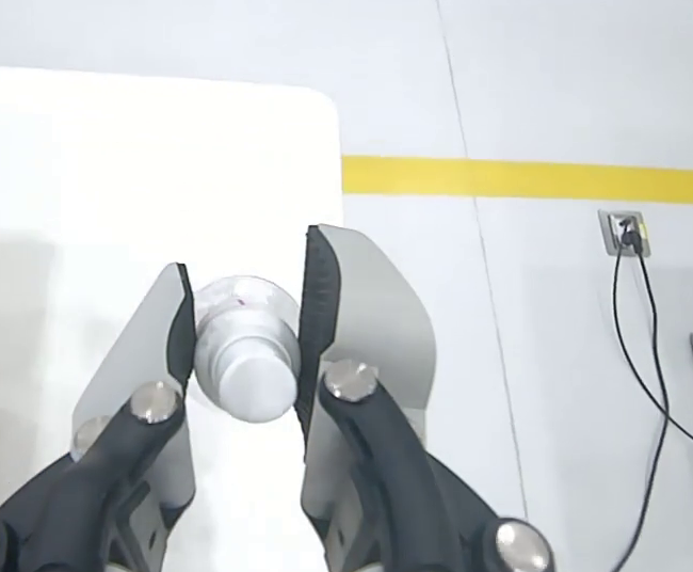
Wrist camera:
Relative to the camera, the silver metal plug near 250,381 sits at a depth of 105 mm.
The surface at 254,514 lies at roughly 375 mm from the camera.
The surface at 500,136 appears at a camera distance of 1322 mm.
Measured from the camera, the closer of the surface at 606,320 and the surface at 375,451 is the surface at 375,451.
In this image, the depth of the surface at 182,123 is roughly 430 mm.
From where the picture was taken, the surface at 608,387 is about 1155 mm away.
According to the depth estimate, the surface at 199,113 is 437 mm from the camera.
